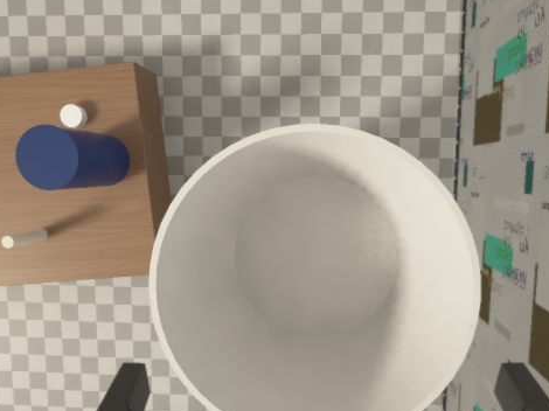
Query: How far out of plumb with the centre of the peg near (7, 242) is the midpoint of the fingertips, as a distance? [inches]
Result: 6.8 inches
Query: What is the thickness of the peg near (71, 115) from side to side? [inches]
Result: 0.5 inches
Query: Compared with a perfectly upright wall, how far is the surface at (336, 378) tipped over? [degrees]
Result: 14°
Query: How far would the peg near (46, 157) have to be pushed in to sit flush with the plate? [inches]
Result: 2.4 inches
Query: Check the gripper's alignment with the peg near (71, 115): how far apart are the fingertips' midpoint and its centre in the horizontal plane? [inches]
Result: 6.7 inches
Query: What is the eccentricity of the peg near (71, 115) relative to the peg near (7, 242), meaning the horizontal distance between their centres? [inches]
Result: 2.9 inches
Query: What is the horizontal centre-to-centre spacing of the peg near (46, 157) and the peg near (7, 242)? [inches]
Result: 2.4 inches
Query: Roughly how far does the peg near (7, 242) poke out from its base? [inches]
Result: 1.3 inches
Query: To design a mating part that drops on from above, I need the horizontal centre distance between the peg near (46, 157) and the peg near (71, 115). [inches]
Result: 1.2 inches
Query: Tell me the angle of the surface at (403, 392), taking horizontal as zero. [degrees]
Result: 81°
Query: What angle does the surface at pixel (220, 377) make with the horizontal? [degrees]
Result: 80°
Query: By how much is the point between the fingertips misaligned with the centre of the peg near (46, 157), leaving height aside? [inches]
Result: 5.7 inches
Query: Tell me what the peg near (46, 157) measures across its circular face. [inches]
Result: 1.2 inches
